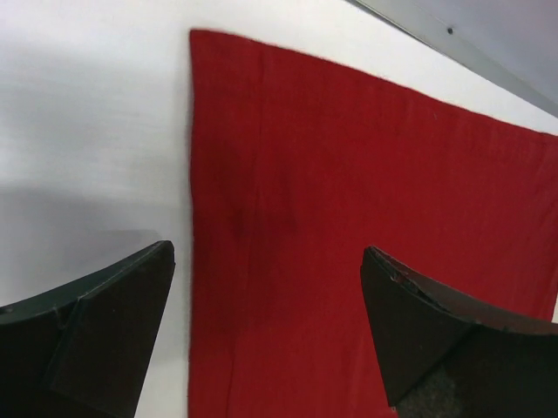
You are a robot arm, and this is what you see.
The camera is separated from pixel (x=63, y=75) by 13.0 centimetres.
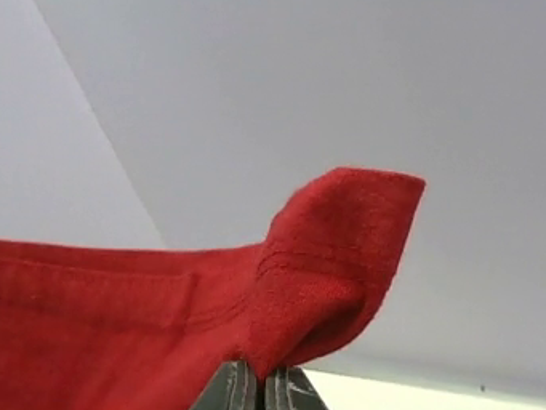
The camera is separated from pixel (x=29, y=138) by 93.3 centimetres.
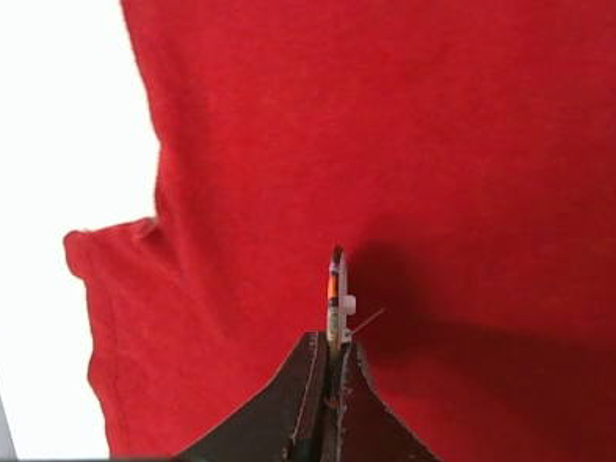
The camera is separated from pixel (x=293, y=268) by 19.0 centimetres.
